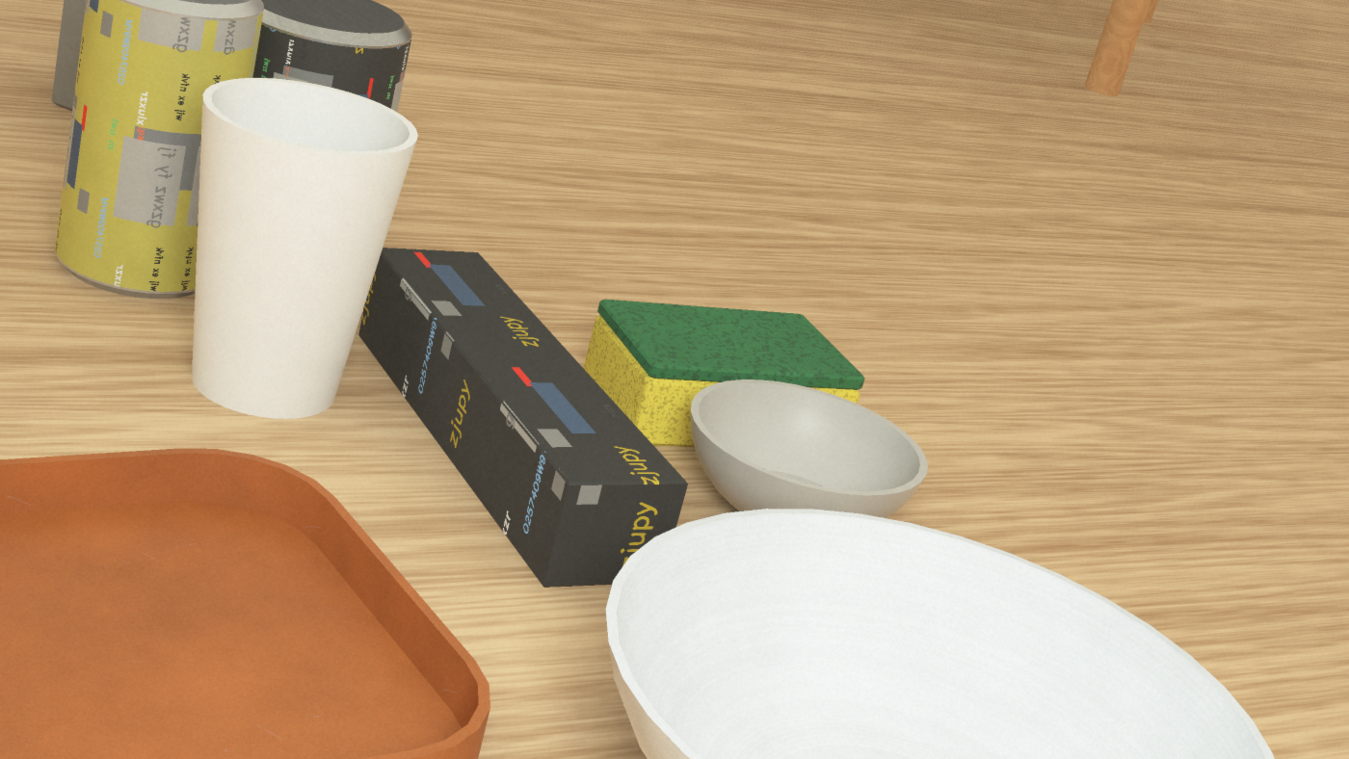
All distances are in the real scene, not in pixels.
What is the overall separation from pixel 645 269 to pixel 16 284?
306mm

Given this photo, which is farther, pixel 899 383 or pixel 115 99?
pixel 899 383

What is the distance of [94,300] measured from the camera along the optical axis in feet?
2.559

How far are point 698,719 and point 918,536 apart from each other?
104 millimetres

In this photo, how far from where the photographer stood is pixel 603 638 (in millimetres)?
640

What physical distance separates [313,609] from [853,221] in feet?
1.870

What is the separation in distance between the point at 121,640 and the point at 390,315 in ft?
0.774

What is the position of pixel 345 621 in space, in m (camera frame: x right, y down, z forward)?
(-0.100, 0.074, 0.607)

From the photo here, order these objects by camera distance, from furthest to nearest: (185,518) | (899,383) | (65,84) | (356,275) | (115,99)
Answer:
(65,84) > (899,383) > (115,99) > (356,275) > (185,518)

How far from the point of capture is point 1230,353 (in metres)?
1.061

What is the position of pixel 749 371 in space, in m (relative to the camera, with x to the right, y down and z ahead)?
(0.029, -0.003, 0.781)

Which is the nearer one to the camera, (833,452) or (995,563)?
(995,563)

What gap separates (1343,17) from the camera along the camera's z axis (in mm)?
2274

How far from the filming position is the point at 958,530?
2.555 ft

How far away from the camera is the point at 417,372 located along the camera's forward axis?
0.754 m

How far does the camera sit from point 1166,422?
94.3 cm

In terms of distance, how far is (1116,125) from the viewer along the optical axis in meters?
1.491
